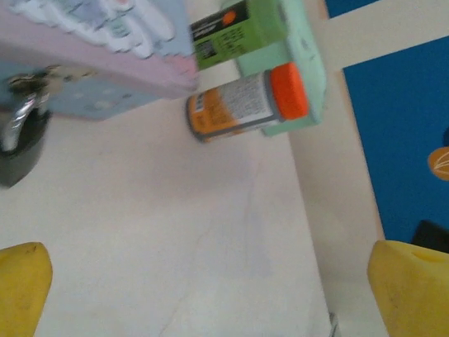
Is the padlock at column 20, row 151 neither left of the centre nor in the exact middle of the photo? No.
Supposing the image were spun a quarter turn four times, would the orange-capped bottle at column 240, row 102 lie to the right or left of the padlock at column 20, row 151? Right.
If I tell someone to run a cable straight from the camera to one object, which needs more cable, the orange-capped bottle at column 240, row 102 or the padlock at column 20, row 151? The orange-capped bottle.
